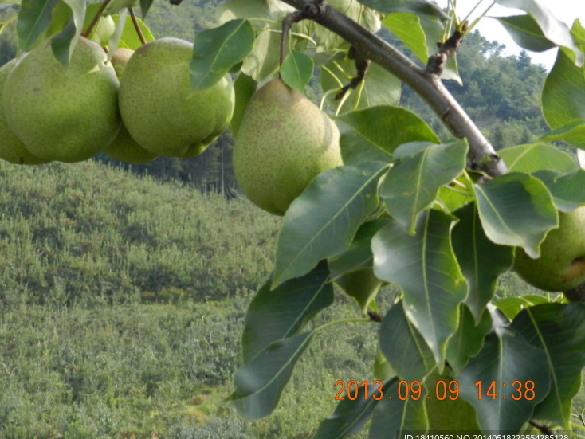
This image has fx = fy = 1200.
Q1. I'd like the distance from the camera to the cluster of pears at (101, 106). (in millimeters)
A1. 898 mm

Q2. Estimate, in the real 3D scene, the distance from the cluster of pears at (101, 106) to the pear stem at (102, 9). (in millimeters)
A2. 72 mm

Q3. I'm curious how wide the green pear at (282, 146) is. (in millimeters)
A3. 77 mm

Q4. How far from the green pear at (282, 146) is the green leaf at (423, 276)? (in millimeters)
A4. 166 mm

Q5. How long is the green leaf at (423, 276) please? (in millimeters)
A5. 85 mm

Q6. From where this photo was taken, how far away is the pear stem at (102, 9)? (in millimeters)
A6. 890 mm

